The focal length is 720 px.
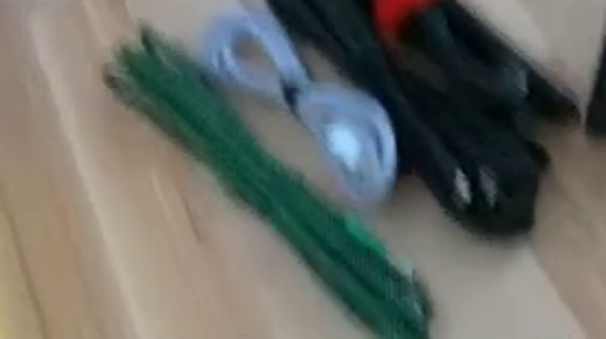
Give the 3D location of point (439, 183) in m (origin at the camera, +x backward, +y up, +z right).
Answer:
(-0.224, -0.005, 0.043)

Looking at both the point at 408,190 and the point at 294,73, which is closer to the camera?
the point at 408,190

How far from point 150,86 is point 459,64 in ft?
0.386

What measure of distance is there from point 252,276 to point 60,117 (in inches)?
4.55

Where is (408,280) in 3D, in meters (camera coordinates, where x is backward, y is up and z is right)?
(-0.222, -0.035, 0.033)

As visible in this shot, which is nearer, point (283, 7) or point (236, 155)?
point (236, 155)

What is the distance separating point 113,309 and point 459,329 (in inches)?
4.88

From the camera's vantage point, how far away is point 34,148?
0.303 meters

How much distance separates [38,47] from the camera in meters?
0.328

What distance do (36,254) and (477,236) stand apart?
167 millimetres

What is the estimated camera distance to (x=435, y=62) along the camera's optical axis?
0.794 ft

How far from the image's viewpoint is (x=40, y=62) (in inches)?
12.74

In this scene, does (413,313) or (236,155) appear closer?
(413,313)

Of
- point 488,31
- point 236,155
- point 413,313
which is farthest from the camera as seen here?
point 236,155

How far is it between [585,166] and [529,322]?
57 mm

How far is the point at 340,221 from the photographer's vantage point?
0.770ft

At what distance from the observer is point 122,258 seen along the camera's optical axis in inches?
10.52

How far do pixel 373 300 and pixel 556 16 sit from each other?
12.9cm

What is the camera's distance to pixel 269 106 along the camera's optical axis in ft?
0.917

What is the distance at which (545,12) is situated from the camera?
10.50 inches

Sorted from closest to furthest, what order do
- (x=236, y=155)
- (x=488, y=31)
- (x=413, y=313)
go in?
(x=413, y=313) < (x=488, y=31) < (x=236, y=155)

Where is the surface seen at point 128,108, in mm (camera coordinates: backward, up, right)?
(-298, 24, -70)

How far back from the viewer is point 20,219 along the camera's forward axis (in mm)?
288
